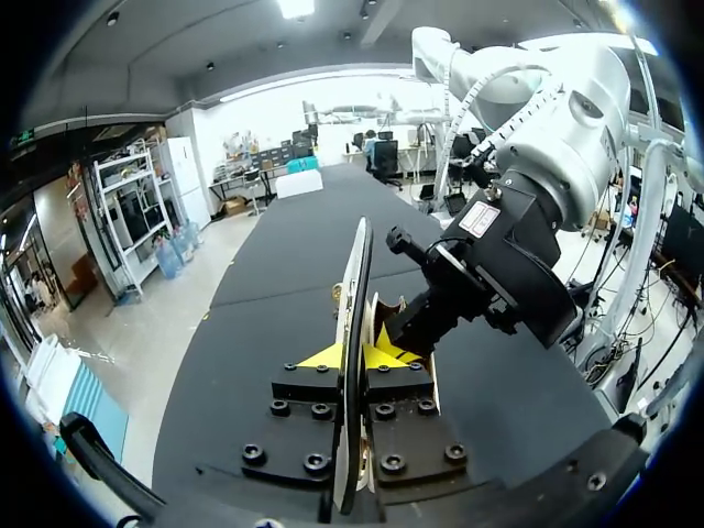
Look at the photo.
Is distance camera to the surface at [297, 349] smaller than 55 cm?
[a] No
[b] Yes
b
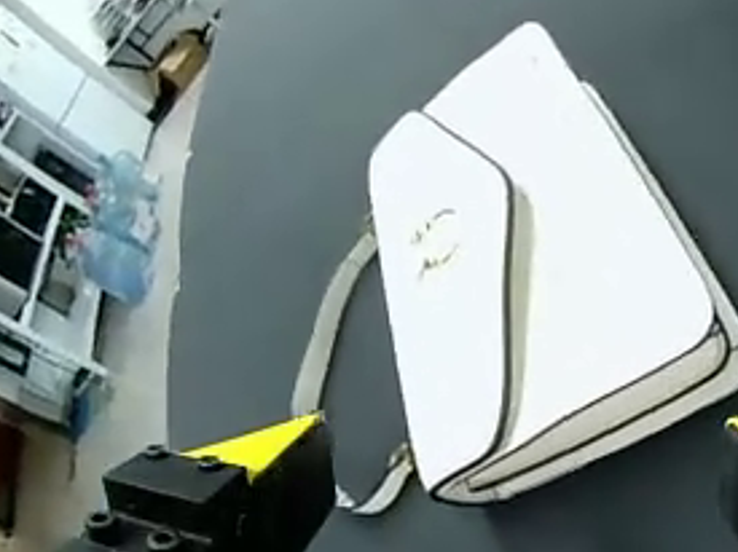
Is distance camera to the surface at [387, 111] smaller than 60 cm?
[a] No
[b] Yes
b
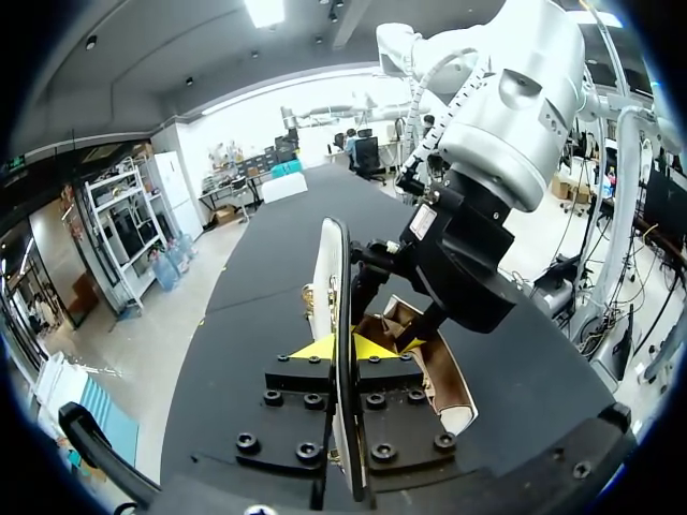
Is distance camera to the surface at [526, 219] smaller than 400 cm?
[a] Yes
[b] No
a
